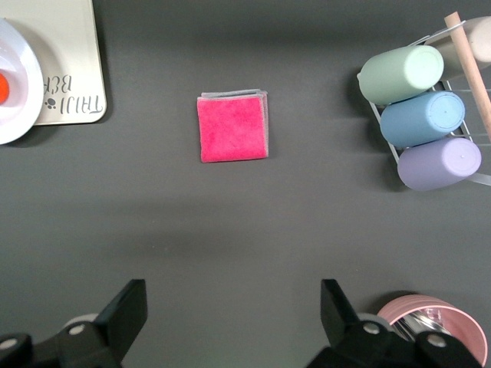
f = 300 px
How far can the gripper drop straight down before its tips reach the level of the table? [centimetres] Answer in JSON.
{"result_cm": 39.6}
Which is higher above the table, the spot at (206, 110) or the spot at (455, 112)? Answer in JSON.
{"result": "spot at (455, 112)"}
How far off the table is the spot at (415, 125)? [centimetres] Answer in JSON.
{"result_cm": 12.6}
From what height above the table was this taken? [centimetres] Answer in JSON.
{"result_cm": 54.4}
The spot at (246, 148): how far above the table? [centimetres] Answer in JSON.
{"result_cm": 1.9}
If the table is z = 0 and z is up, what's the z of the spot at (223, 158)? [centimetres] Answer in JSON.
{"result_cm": 1.8}
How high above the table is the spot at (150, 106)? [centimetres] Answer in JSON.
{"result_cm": 0.0}
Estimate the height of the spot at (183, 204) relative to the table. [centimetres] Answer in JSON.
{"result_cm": 0.0}
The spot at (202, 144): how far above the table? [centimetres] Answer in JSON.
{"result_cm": 1.9}
